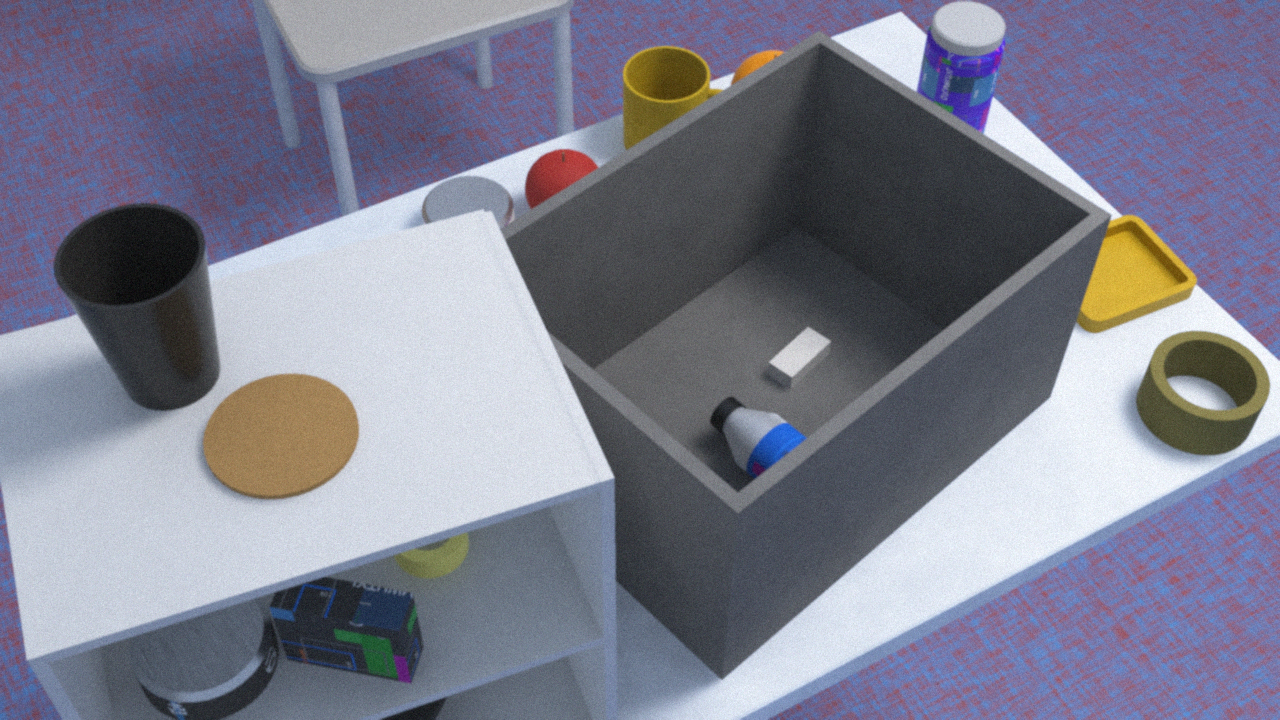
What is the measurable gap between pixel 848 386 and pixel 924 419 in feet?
0.667

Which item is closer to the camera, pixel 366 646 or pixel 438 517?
pixel 438 517

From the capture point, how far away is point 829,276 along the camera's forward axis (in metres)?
1.409

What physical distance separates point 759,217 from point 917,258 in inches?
5.83

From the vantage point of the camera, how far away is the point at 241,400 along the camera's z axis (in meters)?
0.871

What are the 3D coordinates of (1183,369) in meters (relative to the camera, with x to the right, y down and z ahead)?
(0.472, 0.008, 1.332)

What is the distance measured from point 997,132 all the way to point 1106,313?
0.870 ft

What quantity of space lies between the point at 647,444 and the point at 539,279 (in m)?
0.225

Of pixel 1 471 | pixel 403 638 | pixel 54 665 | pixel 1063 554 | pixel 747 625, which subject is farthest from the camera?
pixel 1063 554

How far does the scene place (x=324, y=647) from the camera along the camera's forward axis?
93.3 cm

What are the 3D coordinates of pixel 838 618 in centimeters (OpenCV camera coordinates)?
(15.3, 19.9, 118.1)

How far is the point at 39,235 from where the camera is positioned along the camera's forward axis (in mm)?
2646

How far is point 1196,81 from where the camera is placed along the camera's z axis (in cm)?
292.9

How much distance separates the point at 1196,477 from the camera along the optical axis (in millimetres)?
1270

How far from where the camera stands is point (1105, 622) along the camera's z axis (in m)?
2.166

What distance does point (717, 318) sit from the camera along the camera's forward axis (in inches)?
54.14

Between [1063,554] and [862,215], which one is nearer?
[1063,554]
